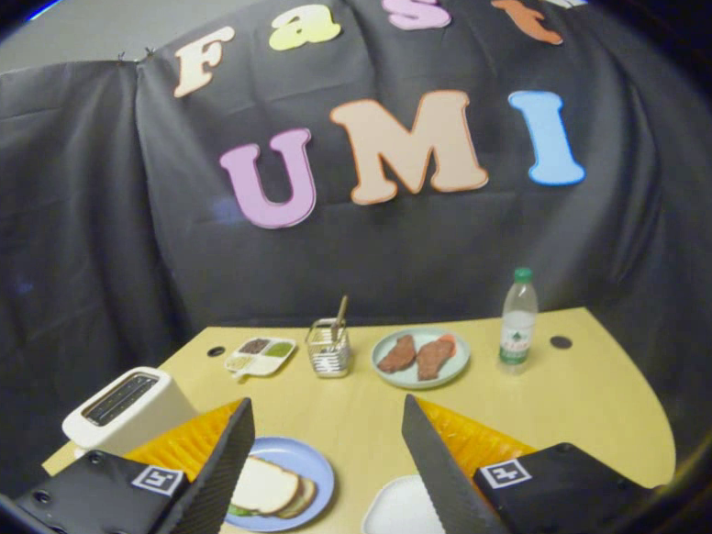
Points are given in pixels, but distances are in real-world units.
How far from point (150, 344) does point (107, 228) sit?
0.492 m

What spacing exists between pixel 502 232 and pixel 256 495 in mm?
812

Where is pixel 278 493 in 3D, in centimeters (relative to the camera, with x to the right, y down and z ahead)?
(-9.6, 34.4, 28.1)

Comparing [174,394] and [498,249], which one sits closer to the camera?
[174,394]

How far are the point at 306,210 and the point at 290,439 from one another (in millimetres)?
658

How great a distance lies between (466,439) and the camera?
92 mm

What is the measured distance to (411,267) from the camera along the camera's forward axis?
2.638 feet

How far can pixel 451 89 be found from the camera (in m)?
0.607

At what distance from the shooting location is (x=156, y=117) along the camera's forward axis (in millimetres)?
792

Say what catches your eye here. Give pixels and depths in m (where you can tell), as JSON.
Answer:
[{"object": "white tray", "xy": [402, 516]}, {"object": "pale green plate", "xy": [454, 371], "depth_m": 0.520}, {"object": "small divided sauce dish", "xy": [260, 356], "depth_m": 0.683}, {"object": "yellow table", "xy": [562, 395], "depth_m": 0.403}, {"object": "water bottle", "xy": [517, 321]}, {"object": "blue plate", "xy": [315, 464], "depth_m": 0.351}]

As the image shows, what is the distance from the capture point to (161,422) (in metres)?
0.320

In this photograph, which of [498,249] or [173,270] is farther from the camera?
[173,270]

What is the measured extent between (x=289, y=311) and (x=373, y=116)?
27.74 inches

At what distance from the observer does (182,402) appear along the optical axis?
1.240 ft

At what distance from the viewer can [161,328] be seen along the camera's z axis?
913 mm

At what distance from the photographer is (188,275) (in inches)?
37.84

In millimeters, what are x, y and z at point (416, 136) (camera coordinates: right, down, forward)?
(154, -374, 676)

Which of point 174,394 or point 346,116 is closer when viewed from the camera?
point 174,394
